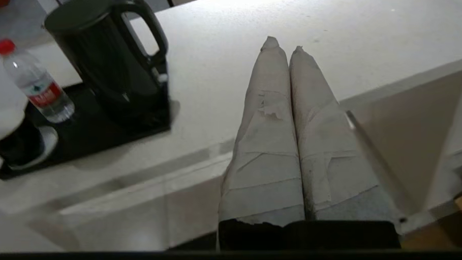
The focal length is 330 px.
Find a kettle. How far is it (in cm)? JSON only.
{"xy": [87, 26], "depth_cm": 55.9}
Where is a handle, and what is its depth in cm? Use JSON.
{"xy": [132, 4], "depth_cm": 58.6}
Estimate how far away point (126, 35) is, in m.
0.616
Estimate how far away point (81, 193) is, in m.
0.599
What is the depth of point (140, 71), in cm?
66.2
